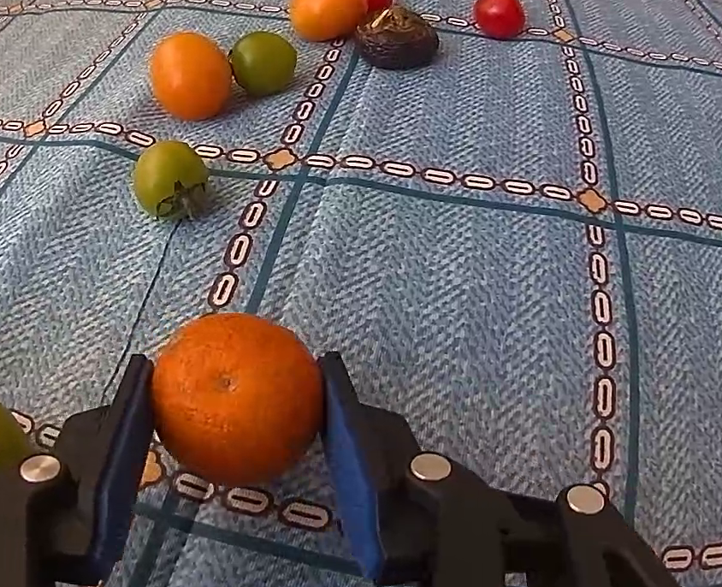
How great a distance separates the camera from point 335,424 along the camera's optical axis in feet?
0.340

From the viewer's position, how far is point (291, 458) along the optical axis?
106 millimetres

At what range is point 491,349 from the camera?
15.7cm

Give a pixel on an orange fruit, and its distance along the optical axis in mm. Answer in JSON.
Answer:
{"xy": [190, 76], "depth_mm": 198}

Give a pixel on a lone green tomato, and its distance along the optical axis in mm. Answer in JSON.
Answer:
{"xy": [168, 179], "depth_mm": 167}

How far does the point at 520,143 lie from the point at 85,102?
8.10 inches

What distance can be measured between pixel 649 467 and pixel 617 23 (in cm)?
26.7

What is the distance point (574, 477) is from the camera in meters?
0.135

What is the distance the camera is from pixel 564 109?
0.223 meters

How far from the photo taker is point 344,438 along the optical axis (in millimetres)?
98

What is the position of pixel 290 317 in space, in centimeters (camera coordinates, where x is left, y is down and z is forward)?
(2.2, 0.8, 16.1)

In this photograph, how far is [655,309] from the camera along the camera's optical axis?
0.164 m

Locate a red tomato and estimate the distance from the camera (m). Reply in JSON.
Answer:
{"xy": [498, 12], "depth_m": 0.247}

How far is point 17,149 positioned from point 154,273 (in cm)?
11.1

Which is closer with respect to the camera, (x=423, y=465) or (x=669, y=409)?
(x=423, y=465)

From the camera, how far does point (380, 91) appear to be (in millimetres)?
230

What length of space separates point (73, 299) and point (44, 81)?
15.7 cm

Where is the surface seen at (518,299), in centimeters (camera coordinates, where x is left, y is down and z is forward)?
(-5.2, 0.3, 16.6)

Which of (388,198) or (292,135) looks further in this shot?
(292,135)

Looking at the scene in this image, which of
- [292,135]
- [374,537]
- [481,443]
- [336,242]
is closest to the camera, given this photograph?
[374,537]

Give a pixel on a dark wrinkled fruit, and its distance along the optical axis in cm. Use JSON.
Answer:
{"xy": [399, 38], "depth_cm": 22.7}
